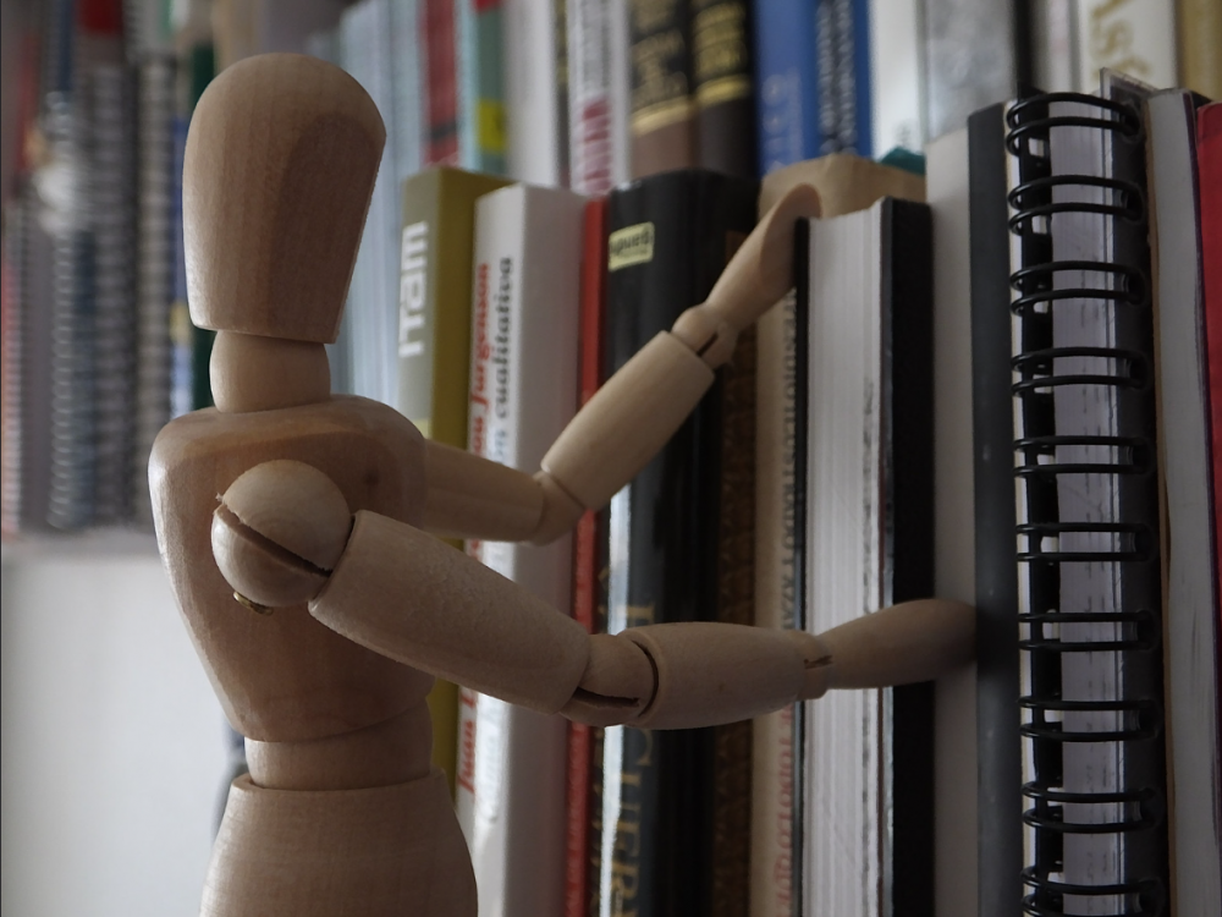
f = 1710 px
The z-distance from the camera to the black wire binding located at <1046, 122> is 15.3 inches.
